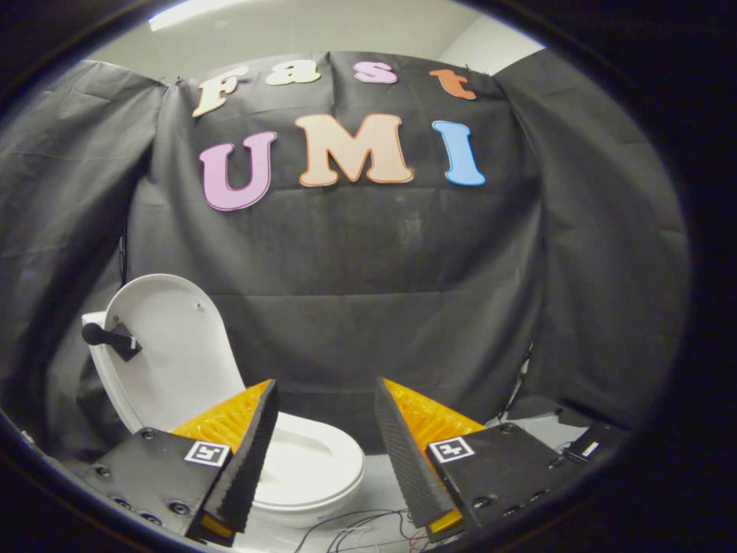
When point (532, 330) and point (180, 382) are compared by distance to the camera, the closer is point (180, 382).
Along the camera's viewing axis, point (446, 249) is 75 cm out.
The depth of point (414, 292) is 75 cm.
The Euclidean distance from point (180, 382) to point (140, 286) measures 25 cm.
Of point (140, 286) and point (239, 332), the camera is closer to point (140, 286).
